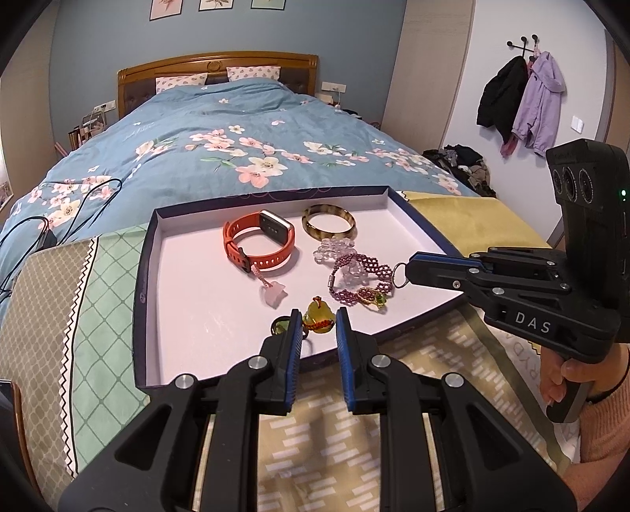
1. Work out whether point 345,342 or point 126,368 is the more distant one.
point 126,368
2. Report the depth value at point 500,184. Answer in inches. Just the number.
51.0
3. So how far away from us is point 494,124 in this picture in inches? Just the number.
43.2
4. How far into the scene is point 447,236, counting from the camera in inches? Just the number.
12.1
